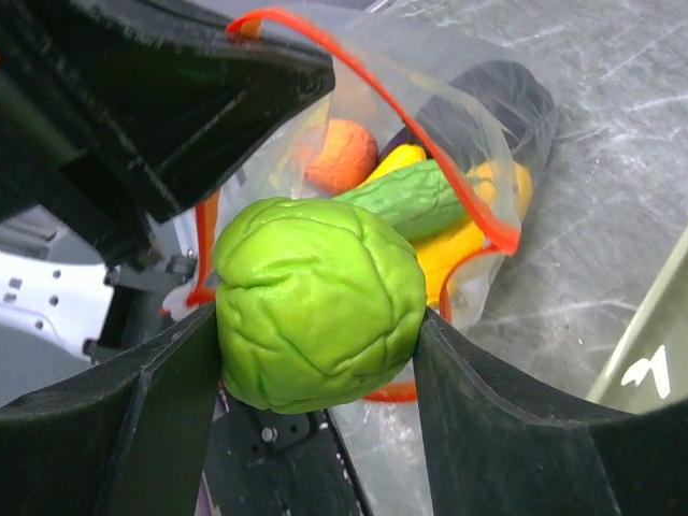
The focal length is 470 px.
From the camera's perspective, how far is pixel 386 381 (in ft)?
0.437

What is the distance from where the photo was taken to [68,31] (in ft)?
0.340

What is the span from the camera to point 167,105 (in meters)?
0.134

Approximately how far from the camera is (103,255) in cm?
14.3

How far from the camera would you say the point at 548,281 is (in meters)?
0.334

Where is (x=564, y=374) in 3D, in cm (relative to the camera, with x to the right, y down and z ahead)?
(14.8, 7.8, 31.4)

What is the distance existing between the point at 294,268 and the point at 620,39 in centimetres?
37.0

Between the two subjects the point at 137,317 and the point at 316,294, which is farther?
the point at 137,317

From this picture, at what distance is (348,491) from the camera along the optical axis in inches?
13.75

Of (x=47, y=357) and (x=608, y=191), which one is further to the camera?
(x=47, y=357)

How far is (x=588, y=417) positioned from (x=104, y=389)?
0.075 m

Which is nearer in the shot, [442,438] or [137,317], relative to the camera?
[442,438]

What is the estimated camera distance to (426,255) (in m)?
0.288

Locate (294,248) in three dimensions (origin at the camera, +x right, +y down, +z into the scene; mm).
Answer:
(-14, -2, 126)

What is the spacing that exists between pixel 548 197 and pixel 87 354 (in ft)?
1.111

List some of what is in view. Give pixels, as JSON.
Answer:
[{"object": "zipper", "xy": [410, 118]}]

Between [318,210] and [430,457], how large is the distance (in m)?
0.074

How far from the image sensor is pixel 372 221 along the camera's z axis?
0.139 meters
